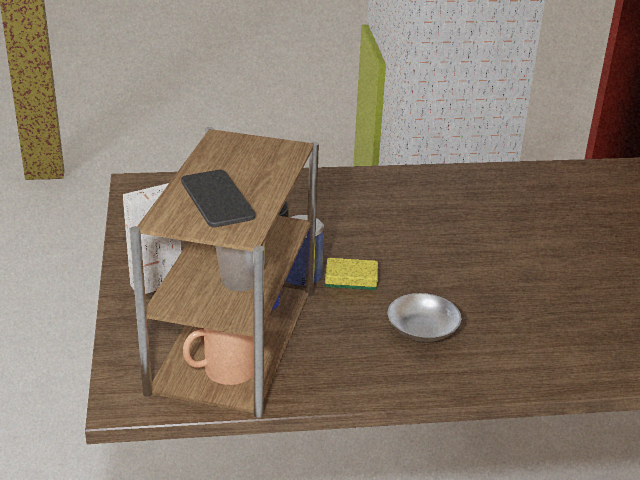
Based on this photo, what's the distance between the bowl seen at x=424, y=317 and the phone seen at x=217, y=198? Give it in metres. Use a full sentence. Between the bowl seen at x=424, y=317 and the phone seen at x=217, y=198, the distance is 0.47 metres.
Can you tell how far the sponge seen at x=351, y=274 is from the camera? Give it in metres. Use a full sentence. The sponge seen at x=351, y=274 appears at a camera distance of 1.80 metres.
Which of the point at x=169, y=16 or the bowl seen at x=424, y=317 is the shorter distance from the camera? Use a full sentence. Between the point at x=169, y=16 and the bowl seen at x=424, y=317, the one more in the foreground is the bowl seen at x=424, y=317.
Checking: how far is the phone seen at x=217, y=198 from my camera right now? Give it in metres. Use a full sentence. Relative to the camera, the phone seen at x=217, y=198 sits at a depth of 1.45 metres.
